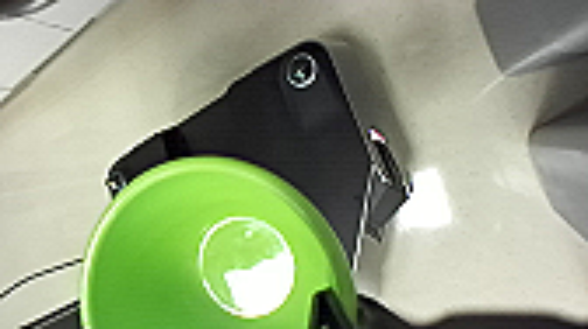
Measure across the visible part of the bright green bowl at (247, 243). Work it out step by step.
Physical size ≈ 12.2 cm
Opposite edges: (92, 243), (337, 243)
Size in the image = 337 - 92 = 245 px
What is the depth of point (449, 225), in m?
0.721
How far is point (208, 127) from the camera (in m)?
0.689
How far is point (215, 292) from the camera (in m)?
0.178
